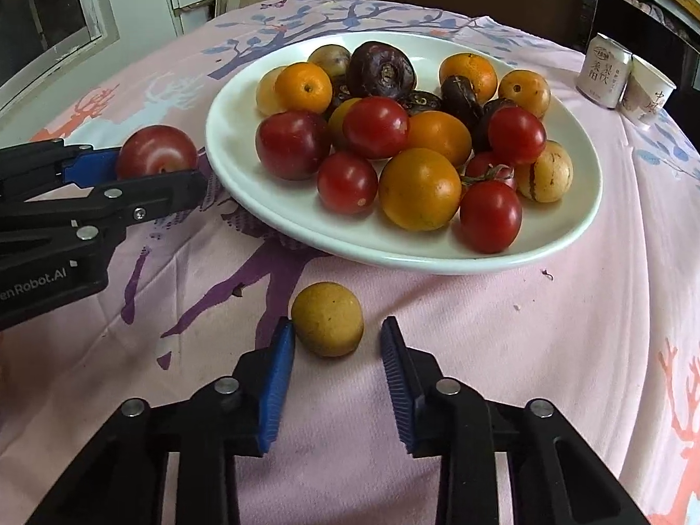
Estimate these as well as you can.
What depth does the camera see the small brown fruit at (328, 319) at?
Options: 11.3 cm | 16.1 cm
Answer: 11.3 cm
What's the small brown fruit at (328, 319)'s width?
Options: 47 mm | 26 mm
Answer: 26 mm
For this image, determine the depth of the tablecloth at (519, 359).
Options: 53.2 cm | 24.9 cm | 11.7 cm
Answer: 11.7 cm
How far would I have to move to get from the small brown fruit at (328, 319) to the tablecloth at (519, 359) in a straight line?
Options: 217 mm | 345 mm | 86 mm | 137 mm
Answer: 86 mm
